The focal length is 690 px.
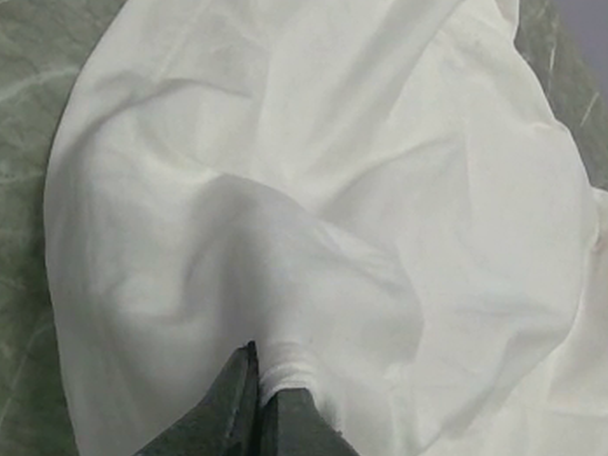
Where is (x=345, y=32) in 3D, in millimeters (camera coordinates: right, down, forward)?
(20, -96, 348)

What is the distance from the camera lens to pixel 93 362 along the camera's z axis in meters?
0.203

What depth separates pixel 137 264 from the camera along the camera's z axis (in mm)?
205

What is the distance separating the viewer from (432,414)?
1.127 feet

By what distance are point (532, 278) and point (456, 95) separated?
4.86 inches

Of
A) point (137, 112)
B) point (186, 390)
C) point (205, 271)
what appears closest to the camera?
point (186, 390)

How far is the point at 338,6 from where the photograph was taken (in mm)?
346

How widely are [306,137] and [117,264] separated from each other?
13.6cm

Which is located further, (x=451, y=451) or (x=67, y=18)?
(x=451, y=451)

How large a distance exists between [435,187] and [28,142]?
0.223m

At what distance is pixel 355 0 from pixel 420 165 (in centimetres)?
9.0

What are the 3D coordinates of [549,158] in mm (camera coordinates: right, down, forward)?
(166, -47, 468)

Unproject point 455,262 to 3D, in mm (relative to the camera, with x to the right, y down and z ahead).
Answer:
(84, 20, 380)

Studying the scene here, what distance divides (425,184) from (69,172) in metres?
0.205

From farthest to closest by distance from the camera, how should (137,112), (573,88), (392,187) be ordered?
(573,88) → (392,187) → (137,112)

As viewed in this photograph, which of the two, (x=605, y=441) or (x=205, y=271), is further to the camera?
(x=605, y=441)

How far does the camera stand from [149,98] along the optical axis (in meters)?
0.246

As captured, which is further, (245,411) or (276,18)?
(276,18)

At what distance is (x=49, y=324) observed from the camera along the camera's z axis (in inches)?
8.76

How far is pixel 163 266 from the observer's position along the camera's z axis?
0.206m

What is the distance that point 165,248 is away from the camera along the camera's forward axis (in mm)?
209

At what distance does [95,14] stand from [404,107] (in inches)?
7.03

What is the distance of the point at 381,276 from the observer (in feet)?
0.869
